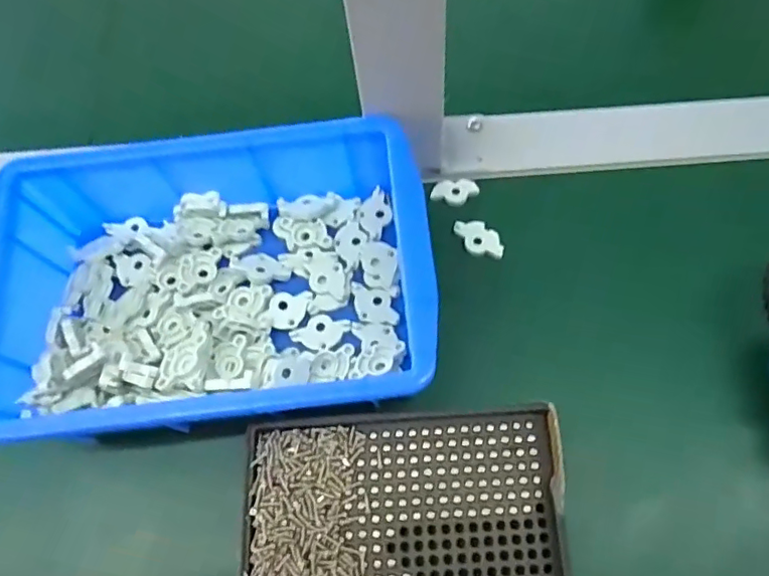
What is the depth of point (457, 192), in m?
0.330
